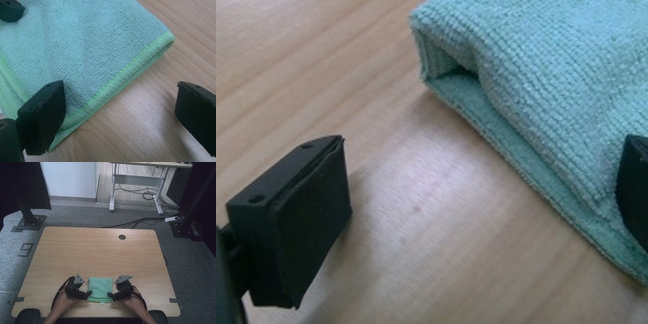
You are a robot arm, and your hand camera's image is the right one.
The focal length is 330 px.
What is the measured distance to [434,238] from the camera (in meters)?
0.100

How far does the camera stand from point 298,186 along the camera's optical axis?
7.2cm

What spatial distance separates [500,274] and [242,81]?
11.1 cm

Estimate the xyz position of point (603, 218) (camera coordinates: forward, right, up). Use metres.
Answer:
(0.088, 0.048, -0.016)

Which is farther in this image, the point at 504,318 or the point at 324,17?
the point at 324,17

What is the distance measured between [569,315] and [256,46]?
0.465 ft

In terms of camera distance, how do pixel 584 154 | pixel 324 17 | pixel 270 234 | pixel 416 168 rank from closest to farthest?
1. pixel 270 234
2. pixel 584 154
3. pixel 416 168
4. pixel 324 17

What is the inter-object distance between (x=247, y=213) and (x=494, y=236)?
65 millimetres

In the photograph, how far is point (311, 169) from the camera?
78mm

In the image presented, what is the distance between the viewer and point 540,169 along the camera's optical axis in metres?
0.102

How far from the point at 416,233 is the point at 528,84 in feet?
0.177

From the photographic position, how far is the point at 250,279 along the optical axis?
0.068 metres

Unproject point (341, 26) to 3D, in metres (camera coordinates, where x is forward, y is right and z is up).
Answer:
(0.133, -0.035, 0.053)

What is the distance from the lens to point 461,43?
91mm

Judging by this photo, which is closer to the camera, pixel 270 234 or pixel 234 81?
pixel 270 234

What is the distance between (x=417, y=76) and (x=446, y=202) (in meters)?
0.049

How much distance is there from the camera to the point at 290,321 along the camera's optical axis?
92 mm

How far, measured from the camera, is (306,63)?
4.96 inches

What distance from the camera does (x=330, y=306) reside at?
9.3cm

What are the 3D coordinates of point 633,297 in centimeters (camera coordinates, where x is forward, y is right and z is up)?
(9.1, 5.9, -3.9)

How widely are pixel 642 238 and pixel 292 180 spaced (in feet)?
0.276

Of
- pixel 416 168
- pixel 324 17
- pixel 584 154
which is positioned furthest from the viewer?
pixel 324 17

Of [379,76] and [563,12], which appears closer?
[563,12]
